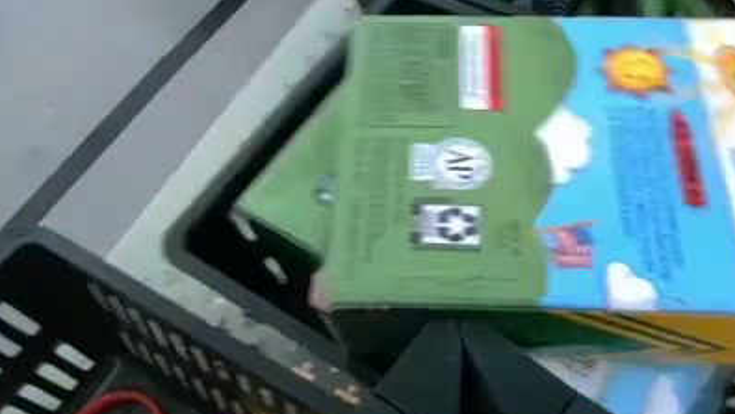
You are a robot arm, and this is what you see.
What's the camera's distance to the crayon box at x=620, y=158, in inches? 4.5
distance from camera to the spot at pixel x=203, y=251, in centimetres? 15.3
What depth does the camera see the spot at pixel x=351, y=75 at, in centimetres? 13.2
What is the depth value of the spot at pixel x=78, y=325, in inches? 6.8
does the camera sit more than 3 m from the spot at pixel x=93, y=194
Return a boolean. false
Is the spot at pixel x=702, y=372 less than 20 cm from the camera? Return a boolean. true
